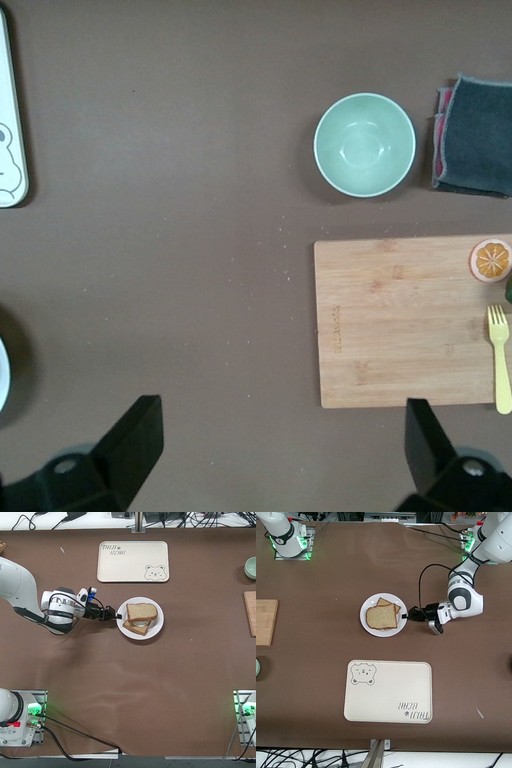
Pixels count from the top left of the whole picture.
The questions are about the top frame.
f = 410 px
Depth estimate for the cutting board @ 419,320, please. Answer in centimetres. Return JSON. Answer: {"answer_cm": 56.0}
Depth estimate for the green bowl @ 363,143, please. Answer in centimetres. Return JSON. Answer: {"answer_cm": 52.5}
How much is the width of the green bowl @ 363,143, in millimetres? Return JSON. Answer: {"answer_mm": 120}
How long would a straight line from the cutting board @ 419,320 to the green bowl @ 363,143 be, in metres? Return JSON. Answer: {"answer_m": 0.247}
